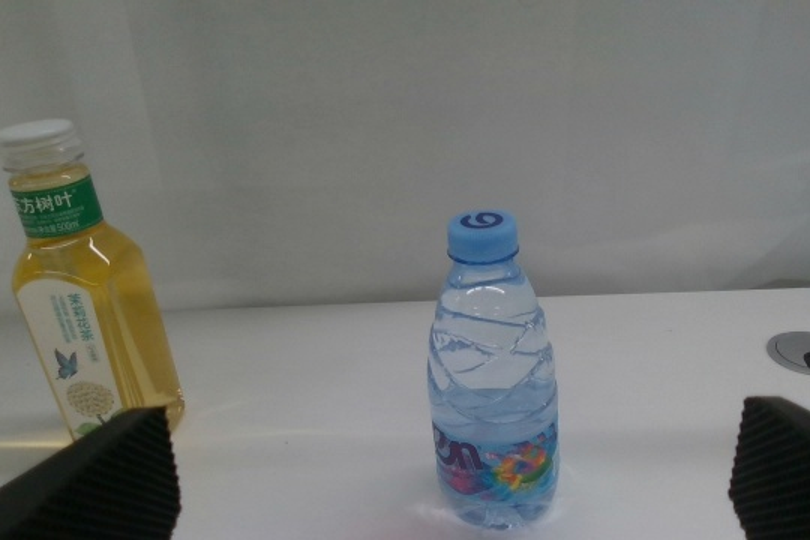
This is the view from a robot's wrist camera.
Q: If the gripper slid straight sideways into the yellow-drink bottle at [89, 285], which side of the yellow-drink bottle at [89, 285], as the camera sees it, would not take the hit, right or left?
A: Left
Q: Swinging the camera right or left would put the yellow-drink bottle at [89, 285] farther from the centre of view. Which is it?
A: Right
